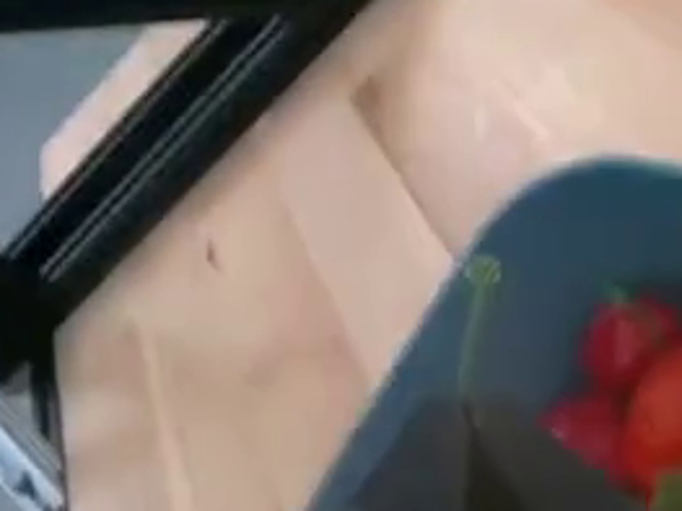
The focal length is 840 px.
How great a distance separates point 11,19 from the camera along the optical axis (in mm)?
345

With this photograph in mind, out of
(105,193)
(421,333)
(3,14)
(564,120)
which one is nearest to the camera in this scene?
(421,333)

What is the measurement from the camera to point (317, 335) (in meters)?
0.302

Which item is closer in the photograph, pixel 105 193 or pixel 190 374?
pixel 190 374

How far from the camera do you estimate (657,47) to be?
25.7 cm

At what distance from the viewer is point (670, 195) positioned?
16.6 cm

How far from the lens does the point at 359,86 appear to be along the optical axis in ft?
1.182

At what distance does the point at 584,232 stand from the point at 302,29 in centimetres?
23.4

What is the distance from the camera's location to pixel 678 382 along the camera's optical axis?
16.4 cm

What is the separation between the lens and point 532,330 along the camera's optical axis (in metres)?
0.191

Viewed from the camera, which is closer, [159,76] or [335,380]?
[335,380]

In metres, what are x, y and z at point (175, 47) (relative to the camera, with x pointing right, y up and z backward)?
(-0.095, 0.119, -0.495)

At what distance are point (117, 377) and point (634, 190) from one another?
0.893 ft

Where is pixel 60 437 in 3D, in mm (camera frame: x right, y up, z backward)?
(-127, -83, -390)

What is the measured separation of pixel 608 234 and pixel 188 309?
0.224 meters

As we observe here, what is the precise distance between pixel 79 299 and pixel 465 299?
0.969ft

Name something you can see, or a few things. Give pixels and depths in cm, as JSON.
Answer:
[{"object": "thin green stem", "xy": [473, 312], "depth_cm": 18.7}]

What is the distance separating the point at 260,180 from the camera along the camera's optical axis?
378 mm
